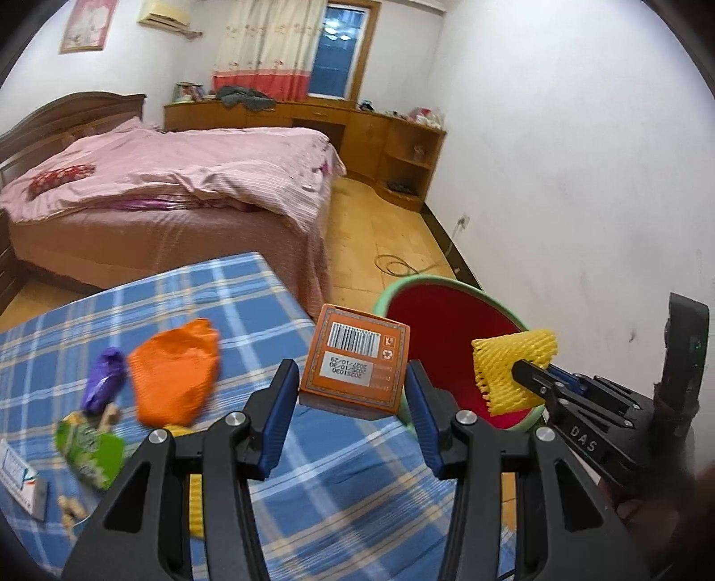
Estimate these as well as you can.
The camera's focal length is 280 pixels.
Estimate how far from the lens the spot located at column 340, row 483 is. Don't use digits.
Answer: Seven inches.
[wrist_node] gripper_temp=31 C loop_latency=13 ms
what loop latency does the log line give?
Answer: 13 ms
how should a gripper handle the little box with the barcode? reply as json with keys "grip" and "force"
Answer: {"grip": "hold it by two opposite sides", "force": "gentle, so the box doesn't get crushed"}
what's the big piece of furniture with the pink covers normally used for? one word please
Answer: sleeping
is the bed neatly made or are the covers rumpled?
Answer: rumpled covers
